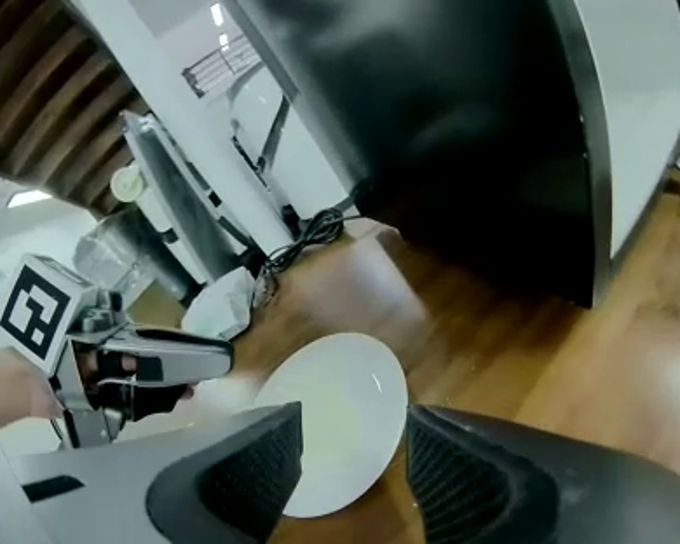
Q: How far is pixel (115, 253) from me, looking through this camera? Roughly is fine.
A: 1789 mm.
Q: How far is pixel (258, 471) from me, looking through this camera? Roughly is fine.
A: 75 mm.
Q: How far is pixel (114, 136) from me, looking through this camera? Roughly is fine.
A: 2157 mm.
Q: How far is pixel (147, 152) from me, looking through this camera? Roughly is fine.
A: 904 mm.
